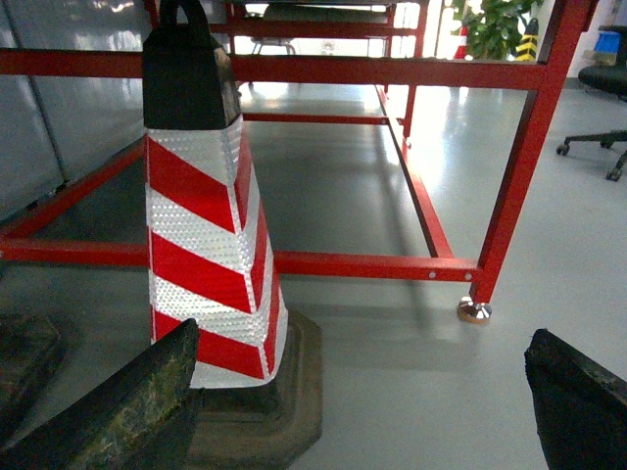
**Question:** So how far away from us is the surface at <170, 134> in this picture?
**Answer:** It's about 47.4 cm away.

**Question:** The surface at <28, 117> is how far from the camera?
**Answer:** Depth: 116.7 cm.

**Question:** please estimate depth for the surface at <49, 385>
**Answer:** Looks like 74.6 cm.

